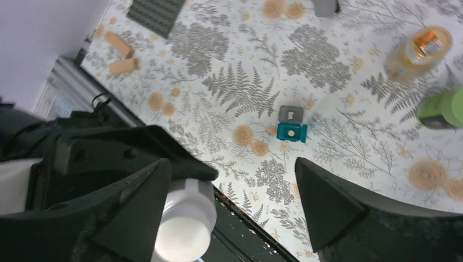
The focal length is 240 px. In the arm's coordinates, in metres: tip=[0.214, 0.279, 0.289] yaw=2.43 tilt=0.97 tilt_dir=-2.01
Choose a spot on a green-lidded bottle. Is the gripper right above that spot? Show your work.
Green-lidded bottle: at (439, 110)
Where the gripper would land: (295, 150)
Gap right in the picture ≈ 0.177 m
Gap up in the picture ≈ 0.049 m
Picture right, in the arm's axes = (cos(yaw), sin(yaw)) = (cos(2.43), sin(2.43)) = (-0.757, 0.653)
Picture up, in the arm's axes = (-sin(yaw), cos(yaw)) = (-0.653, -0.757)
Move = gap right × picture right + gap up × picture up = 0.177 × (-0.757, 0.653) + 0.049 × (-0.653, -0.757) = (-0.166, 0.078) m
Target = tip + move = (0.214, 0.279) + (-0.166, 0.078) = (0.048, 0.357) m
Length of the move = √((-0.166)² + 0.078²) = 0.183 m
Lined up (within 0.02 m)? 0.183 ≥ 0.02, so no
